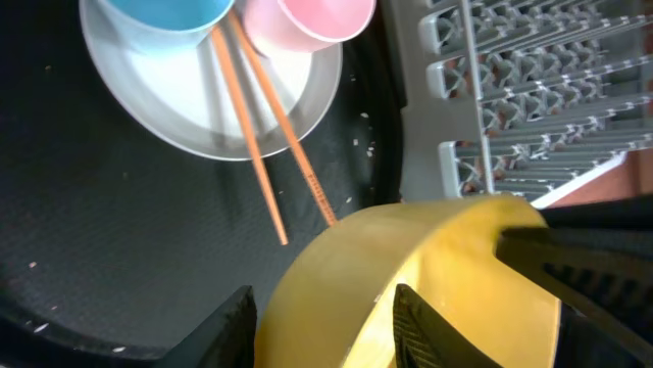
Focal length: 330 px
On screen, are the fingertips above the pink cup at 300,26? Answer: No.
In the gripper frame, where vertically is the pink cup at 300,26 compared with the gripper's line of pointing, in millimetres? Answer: 70 mm up.
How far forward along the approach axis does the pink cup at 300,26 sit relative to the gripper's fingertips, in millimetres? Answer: 150 mm.
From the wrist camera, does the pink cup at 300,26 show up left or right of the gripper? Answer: Left.
